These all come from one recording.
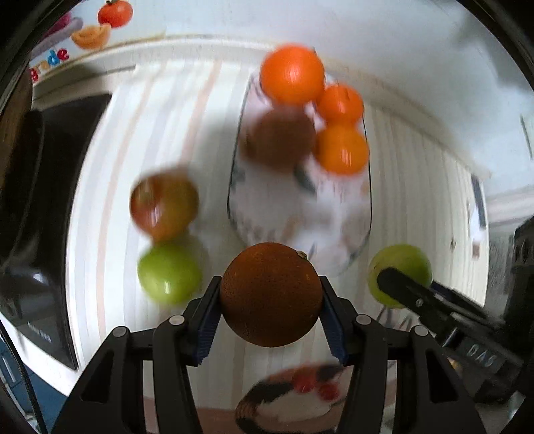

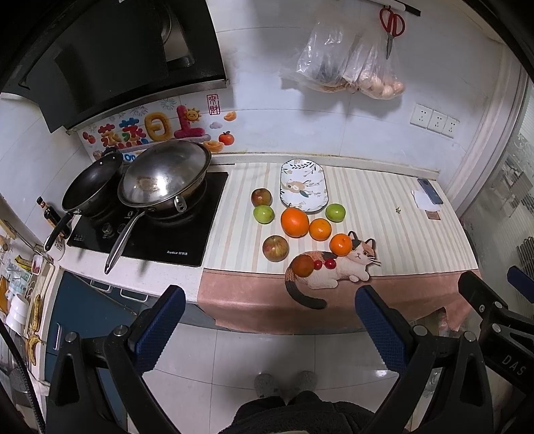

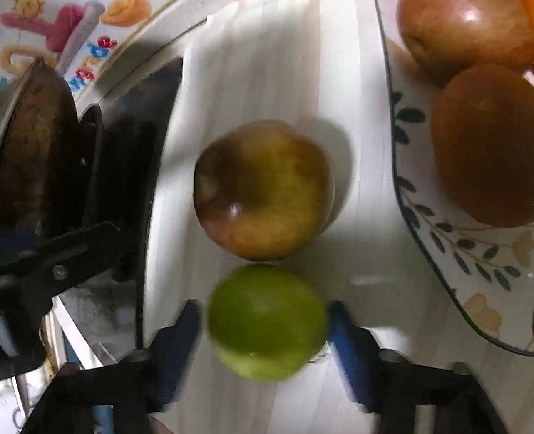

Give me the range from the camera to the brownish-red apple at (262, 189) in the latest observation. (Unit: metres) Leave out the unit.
0.09

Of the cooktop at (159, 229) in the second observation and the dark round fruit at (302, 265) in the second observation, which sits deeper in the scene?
cooktop

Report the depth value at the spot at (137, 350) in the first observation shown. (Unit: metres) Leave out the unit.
0.06

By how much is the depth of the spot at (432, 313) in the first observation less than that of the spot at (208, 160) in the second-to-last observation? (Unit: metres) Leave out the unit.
0.51

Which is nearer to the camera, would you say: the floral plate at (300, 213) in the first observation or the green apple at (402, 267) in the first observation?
green apple

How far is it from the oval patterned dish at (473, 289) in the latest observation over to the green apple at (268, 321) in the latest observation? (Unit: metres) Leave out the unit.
0.08

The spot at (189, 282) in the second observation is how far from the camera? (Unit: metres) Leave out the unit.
0.51

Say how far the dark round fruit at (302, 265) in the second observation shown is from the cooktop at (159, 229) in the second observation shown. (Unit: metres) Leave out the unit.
0.46

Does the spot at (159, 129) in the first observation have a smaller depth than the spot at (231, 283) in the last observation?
No

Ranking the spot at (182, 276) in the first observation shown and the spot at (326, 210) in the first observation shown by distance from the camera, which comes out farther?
spot at (326, 210) in the first observation shown

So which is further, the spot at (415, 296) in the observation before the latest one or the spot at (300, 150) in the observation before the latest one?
spot at (300, 150) in the observation before the latest one

